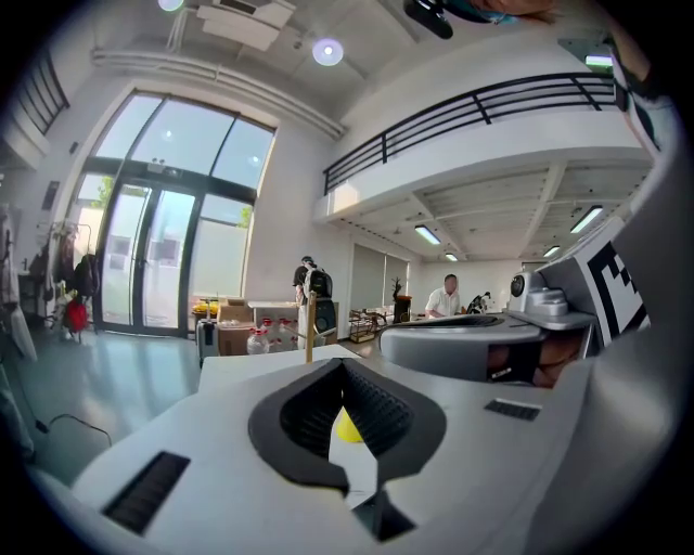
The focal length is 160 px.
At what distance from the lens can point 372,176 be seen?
2.164m

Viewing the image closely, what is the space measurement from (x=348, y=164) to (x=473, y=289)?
17.844 ft

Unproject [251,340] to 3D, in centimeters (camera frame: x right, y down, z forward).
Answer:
(-106.0, 76.3, 165.1)

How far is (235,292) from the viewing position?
252.5 centimetres

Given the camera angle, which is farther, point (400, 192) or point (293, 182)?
point (293, 182)

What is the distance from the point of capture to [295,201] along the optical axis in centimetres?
300.7

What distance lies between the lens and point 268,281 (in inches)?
105.74

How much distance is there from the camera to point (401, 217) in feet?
10.659

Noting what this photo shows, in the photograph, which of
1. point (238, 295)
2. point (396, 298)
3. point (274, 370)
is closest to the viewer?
point (274, 370)

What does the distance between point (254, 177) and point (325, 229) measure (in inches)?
70.98

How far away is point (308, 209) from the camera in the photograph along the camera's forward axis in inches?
126.04

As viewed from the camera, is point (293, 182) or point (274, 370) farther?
point (293, 182)

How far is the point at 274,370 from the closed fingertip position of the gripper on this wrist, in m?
0.638

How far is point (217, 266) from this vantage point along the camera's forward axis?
232.4 centimetres

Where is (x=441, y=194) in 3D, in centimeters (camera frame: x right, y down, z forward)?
(158.3, -129.3, 225.7)

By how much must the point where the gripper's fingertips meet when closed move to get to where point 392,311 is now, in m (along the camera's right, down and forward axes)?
(1.669, 1.246, 5.376)

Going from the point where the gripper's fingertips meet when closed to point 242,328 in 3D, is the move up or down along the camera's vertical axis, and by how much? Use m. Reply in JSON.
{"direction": "down", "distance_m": 0.618}

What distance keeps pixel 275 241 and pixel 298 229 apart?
529 mm

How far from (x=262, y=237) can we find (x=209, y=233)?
91.5cm

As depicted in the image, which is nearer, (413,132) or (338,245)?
(413,132)

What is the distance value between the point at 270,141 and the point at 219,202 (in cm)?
176.3

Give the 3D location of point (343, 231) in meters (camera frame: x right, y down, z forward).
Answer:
(-0.014, -1.034, 3.843)

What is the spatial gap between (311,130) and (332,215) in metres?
2.504

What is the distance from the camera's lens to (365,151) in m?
2.466

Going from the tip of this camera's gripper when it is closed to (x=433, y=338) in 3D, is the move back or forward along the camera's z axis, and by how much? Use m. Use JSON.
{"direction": "back", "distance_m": 0.027}

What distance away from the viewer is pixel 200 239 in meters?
2.119

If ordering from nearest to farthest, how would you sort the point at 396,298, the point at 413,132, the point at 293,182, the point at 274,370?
the point at 274,370, the point at 413,132, the point at 293,182, the point at 396,298
